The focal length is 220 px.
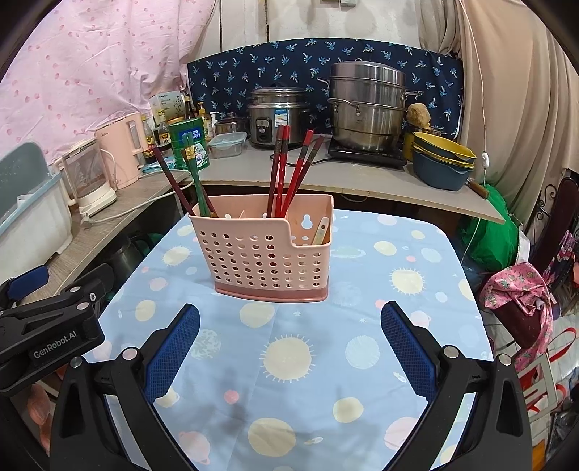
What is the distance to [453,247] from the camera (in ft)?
2.46

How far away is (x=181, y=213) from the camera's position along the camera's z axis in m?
0.74

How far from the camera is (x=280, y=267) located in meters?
0.30

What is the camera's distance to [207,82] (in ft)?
3.12

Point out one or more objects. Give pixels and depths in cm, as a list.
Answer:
- pale spoon handle (320, 230): 31.4 cm
- pink perforated utensil holder (264, 254): 28.4 cm
- rice cooker (277, 116): 75.9 cm
- stacked steel steamer (367, 105): 58.5 cm
- blue planet-print tablecloth (290, 399): 21.9 cm

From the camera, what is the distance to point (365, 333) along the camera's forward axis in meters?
0.28

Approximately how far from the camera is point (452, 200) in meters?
0.55

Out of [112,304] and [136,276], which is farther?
[136,276]

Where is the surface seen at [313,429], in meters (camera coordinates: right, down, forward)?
(0.025, 0.208, 0.186)

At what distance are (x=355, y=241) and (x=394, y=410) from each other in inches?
12.82

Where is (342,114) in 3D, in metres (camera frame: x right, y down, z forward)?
(0.173, -0.437, 0.657)

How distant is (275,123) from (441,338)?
0.84 meters

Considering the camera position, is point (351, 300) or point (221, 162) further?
point (221, 162)

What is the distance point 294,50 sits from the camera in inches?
30.31

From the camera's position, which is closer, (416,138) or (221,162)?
(416,138)

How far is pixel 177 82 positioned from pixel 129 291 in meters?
1.18

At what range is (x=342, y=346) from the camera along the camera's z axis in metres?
0.27

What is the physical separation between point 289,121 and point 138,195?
0.61 metres
